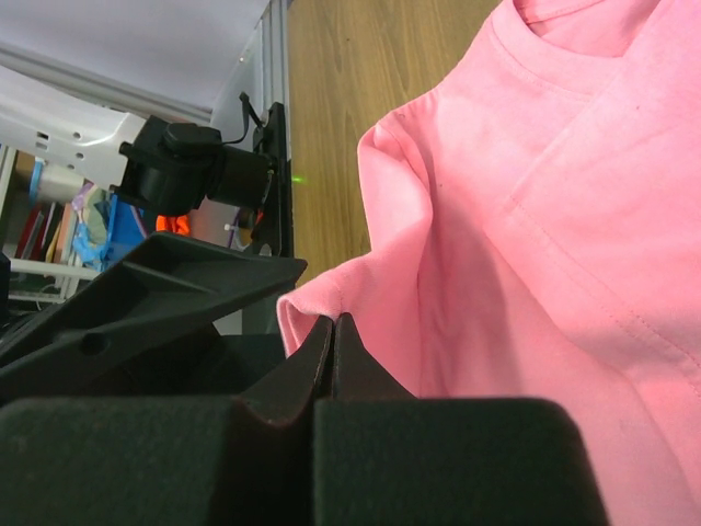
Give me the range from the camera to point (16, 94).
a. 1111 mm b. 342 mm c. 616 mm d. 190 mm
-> b
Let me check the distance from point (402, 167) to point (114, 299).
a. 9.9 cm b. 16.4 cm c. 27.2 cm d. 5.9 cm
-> b
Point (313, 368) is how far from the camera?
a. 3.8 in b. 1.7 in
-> a
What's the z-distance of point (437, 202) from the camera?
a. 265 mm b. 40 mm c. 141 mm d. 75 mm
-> a
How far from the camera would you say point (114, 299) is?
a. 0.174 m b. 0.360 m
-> a
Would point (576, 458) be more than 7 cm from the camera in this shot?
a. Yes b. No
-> b
